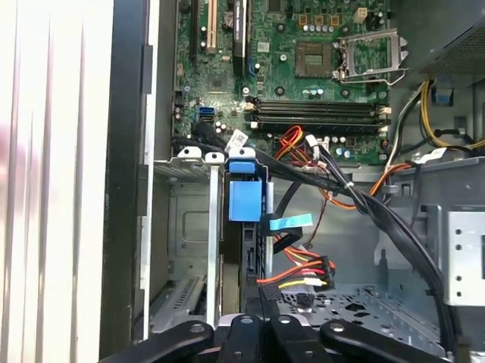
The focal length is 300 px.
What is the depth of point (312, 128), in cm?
32.1
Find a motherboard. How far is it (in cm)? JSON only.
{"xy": [258, 68], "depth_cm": 33.8}
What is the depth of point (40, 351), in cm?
34.4
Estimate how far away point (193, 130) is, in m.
0.305
